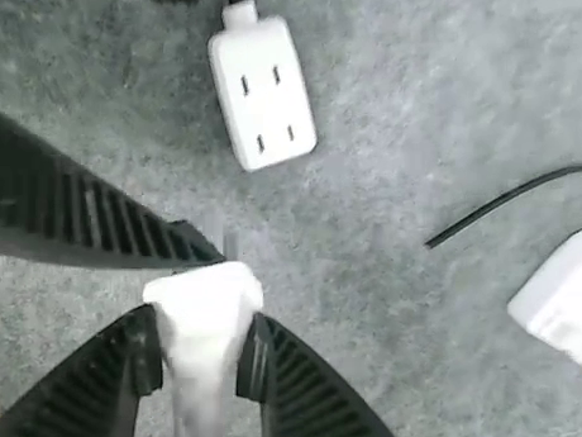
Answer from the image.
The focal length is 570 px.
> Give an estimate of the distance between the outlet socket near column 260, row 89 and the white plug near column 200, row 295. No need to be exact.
Around 11 centimeters.
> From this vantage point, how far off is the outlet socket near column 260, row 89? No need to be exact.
The camera is 20 centimeters from the outlet socket near column 260, row 89.
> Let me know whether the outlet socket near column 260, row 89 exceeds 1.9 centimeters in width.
Yes
